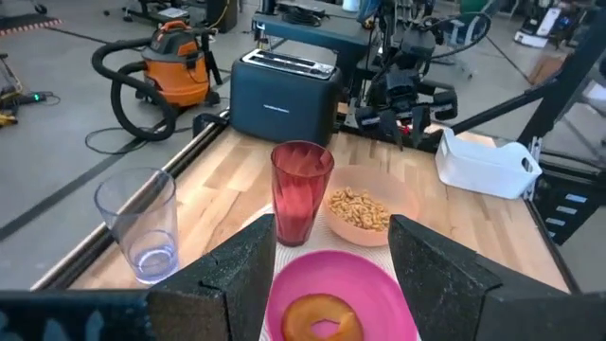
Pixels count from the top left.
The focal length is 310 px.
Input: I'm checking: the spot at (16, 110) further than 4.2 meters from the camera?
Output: no
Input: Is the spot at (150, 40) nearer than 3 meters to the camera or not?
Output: yes
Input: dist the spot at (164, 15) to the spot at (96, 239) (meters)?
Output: From the spot at (164, 15) to the spot at (96, 239) it is 4.34 meters.
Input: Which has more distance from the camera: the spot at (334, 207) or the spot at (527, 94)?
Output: Of the spot at (527, 94) and the spot at (334, 207), the more distant from the viewpoint is the spot at (527, 94).
